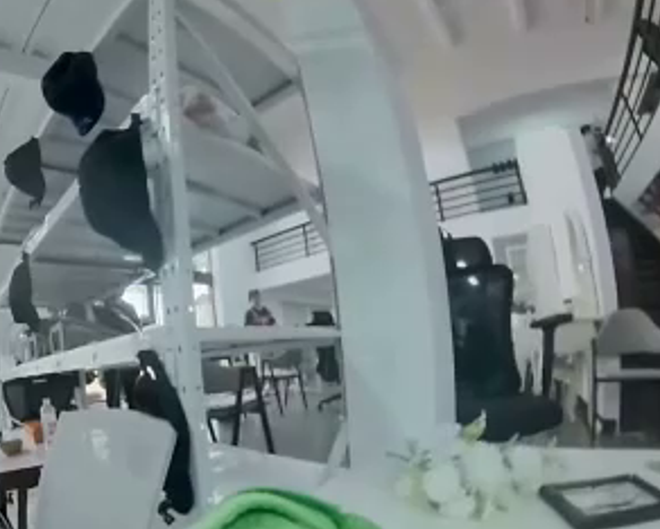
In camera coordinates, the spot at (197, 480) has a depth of 38.7cm.
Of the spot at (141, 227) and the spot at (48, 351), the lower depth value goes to the spot at (141, 227).
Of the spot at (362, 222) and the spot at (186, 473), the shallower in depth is the spot at (186, 473).
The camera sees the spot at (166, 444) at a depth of 38.1cm.
